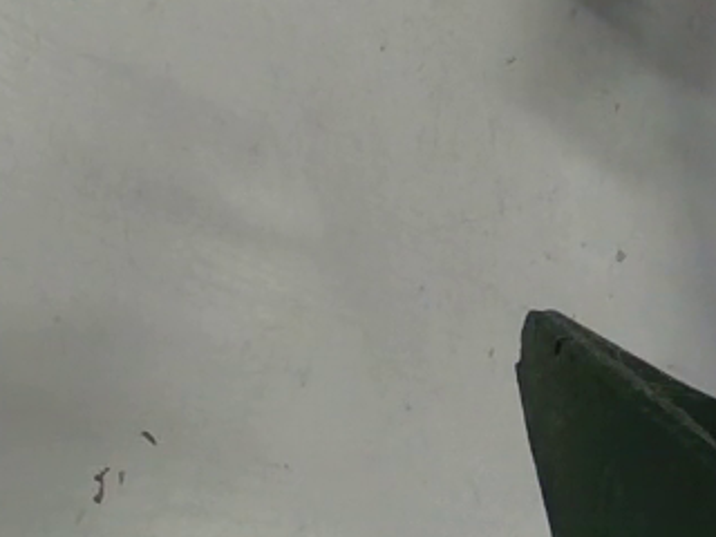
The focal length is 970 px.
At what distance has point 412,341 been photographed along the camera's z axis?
0.953 ft

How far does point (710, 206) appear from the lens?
14.95 inches

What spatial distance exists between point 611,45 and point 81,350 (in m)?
0.211

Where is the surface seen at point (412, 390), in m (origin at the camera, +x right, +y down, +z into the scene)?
(0.015, 0.036, 0.292)

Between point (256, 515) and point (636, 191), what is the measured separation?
7.11 inches

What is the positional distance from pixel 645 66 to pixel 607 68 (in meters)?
0.021

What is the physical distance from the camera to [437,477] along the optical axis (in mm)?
302

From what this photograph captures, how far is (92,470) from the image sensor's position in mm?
230

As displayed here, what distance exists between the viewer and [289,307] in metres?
0.262

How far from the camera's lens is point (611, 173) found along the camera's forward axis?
1.120 ft

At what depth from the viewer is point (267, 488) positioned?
0.262 m

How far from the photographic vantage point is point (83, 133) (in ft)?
0.723

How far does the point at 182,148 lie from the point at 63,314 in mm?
50

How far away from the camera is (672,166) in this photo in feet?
1.191

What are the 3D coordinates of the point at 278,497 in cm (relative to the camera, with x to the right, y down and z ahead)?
(-2.2, 6.2, 26.5)

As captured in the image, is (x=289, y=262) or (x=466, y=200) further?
(x=466, y=200)

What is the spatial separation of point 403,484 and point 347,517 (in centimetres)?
2.2

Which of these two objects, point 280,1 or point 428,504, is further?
point 428,504

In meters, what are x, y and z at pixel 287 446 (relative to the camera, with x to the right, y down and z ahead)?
(-0.020, 0.048, 0.265)

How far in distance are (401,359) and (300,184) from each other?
0.063 m

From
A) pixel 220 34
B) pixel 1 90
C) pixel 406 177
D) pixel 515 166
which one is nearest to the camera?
pixel 1 90

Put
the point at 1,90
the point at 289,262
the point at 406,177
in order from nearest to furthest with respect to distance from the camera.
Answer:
1. the point at 1,90
2. the point at 289,262
3. the point at 406,177
